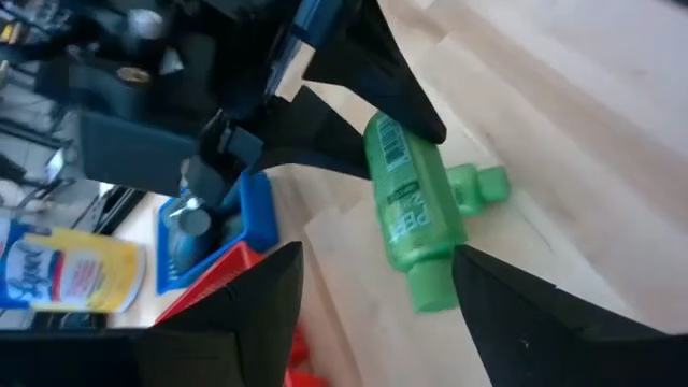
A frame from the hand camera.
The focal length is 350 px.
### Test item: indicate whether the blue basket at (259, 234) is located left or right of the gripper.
left

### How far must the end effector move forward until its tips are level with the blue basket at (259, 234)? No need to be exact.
20 centimetres

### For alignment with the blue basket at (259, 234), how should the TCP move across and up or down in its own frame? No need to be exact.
left 9 centimetres, down 9 centimetres

